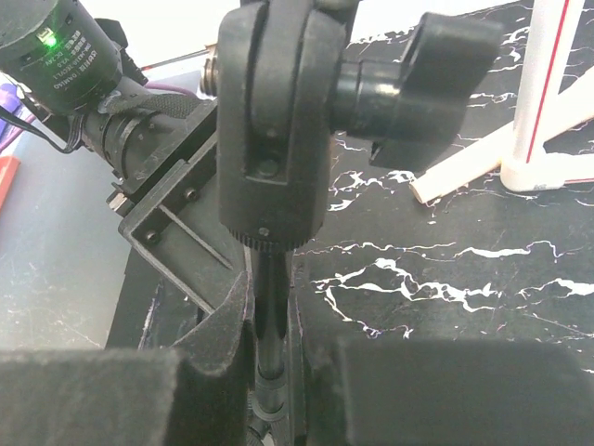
[request] Which is nearest the camera out of point (219, 242) and point (118, 160)?
[reply] point (219, 242)
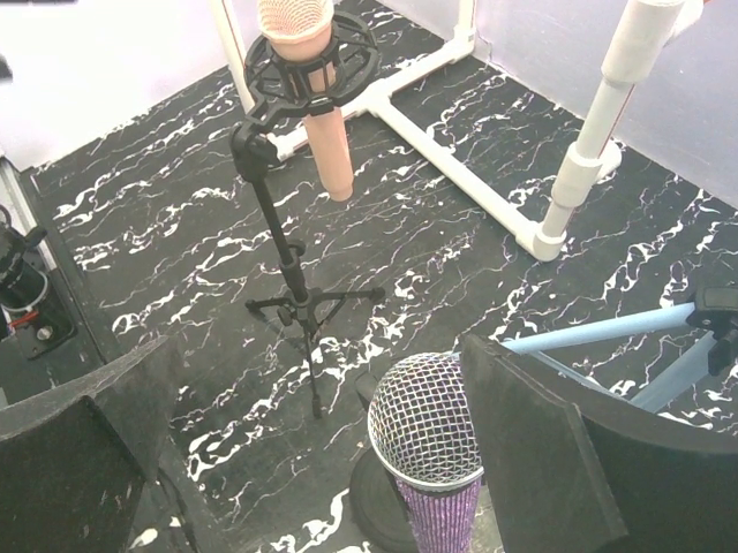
[request] Which is nearest the camera out of point (261, 468) and point (158, 123)?
[reply] point (261, 468)
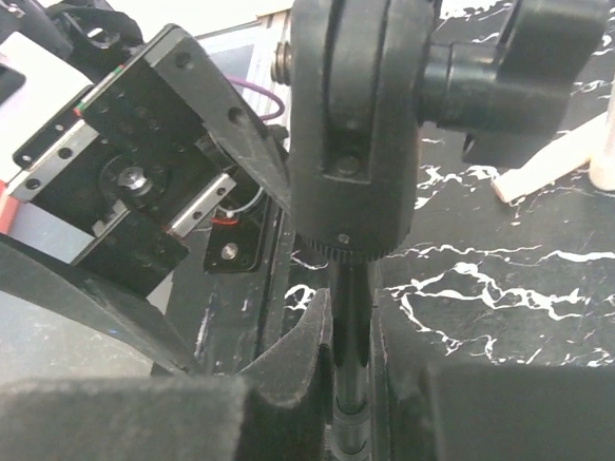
[request] Which is nearest the camera out of point (280, 177) and point (298, 181)?
[reply] point (298, 181)
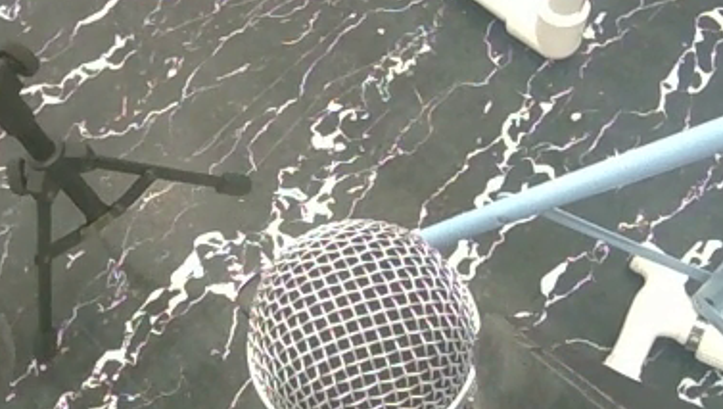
[request] Which is nearest the camera out of point (117, 77) and point (213, 367)?
[reply] point (213, 367)
